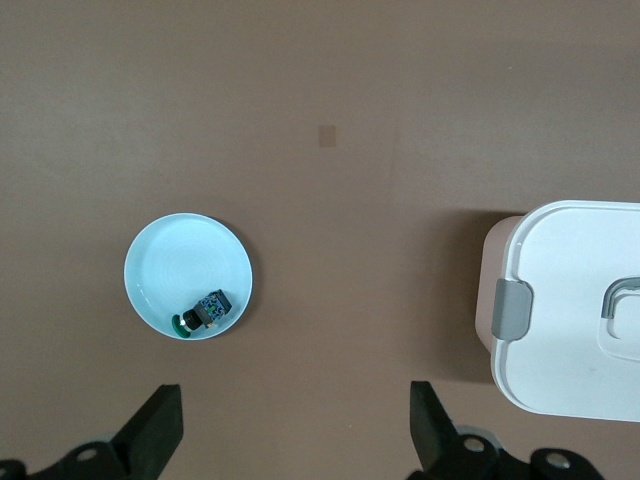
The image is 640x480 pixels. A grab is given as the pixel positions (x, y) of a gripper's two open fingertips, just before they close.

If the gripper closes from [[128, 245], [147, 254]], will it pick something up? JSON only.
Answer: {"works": true}

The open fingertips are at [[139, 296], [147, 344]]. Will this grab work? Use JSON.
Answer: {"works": false, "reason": "finger_hits_object"}

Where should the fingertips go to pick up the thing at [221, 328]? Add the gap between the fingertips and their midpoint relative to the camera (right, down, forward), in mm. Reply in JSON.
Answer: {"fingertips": [[199, 291], [225, 336]], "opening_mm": 76, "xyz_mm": [-162, 102, 566]}

